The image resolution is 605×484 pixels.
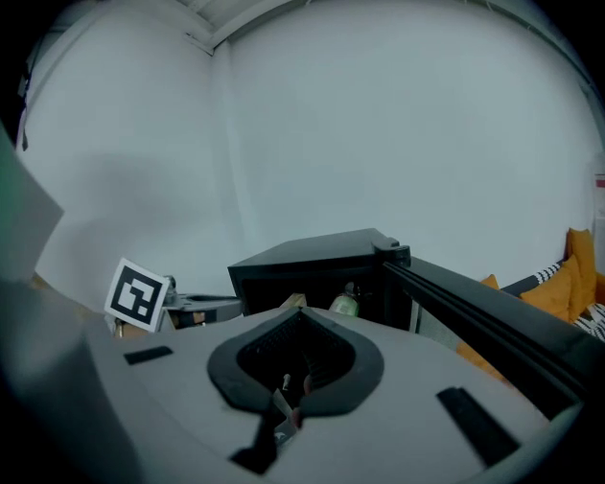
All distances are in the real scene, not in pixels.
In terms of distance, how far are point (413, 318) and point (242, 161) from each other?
0.853 metres

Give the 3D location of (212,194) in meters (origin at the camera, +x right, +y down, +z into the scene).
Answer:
(-0.475, -0.251, 0.670)

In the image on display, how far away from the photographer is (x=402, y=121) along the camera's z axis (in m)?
0.391

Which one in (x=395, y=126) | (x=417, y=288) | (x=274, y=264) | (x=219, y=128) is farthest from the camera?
(x=219, y=128)

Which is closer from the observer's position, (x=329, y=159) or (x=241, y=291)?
(x=241, y=291)

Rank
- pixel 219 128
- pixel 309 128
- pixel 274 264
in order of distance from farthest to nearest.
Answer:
1. pixel 219 128
2. pixel 309 128
3. pixel 274 264

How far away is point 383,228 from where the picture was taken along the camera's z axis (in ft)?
1.687

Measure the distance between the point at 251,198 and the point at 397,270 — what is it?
26.62 inches

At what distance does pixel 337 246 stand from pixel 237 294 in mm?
282

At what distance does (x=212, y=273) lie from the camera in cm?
62.7

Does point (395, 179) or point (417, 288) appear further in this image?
point (395, 179)

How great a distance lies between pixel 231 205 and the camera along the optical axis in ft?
2.205

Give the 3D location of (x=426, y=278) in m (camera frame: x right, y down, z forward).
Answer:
(0.123, 0.037, 0.117)

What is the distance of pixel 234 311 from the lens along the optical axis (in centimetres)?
19.5

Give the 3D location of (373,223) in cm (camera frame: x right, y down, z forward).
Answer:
(27.5, -7.0, 52.5)

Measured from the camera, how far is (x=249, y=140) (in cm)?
61.7

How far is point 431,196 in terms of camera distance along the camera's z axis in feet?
1.384

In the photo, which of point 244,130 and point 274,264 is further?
point 244,130

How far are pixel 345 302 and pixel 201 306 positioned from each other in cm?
26.9

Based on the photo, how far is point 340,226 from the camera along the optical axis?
0.571 meters

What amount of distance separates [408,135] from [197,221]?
966 mm

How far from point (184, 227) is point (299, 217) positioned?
0.509 m

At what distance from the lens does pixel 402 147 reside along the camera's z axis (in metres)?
0.420
